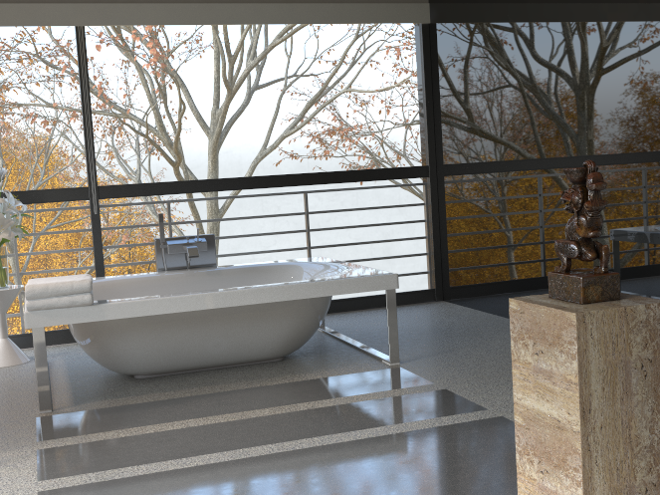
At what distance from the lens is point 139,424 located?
13.1 ft

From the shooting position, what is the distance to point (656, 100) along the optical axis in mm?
4478

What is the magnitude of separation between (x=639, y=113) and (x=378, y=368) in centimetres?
193

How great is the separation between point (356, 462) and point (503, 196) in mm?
3142

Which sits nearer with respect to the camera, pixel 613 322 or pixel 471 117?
pixel 613 322

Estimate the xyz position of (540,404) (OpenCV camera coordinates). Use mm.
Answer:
(569, 426, 2401)

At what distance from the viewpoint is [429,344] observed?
5391mm

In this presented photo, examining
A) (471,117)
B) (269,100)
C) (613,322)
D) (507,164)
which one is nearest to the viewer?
(613,322)

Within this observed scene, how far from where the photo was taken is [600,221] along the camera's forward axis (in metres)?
2.36

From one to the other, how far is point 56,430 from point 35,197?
8.18 feet

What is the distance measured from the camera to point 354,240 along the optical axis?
8629 millimetres

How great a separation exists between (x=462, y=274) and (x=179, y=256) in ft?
7.15

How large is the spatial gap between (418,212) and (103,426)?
5518 millimetres

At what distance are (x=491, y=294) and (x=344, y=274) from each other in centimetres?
171

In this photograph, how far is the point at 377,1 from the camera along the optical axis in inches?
264

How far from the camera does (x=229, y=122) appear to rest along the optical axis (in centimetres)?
1951

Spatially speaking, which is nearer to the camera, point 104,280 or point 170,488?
point 170,488

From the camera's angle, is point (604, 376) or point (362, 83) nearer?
point (604, 376)

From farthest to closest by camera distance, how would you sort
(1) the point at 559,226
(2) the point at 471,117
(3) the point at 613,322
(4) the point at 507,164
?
(2) the point at 471,117 > (4) the point at 507,164 > (1) the point at 559,226 > (3) the point at 613,322

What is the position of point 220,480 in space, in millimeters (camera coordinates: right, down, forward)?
(-396, 841, 3191)

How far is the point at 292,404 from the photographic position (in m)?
4.17

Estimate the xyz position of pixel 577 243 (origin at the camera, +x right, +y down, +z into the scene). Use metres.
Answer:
(0.67, -0.01, 2.39)

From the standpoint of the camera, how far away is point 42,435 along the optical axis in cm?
390
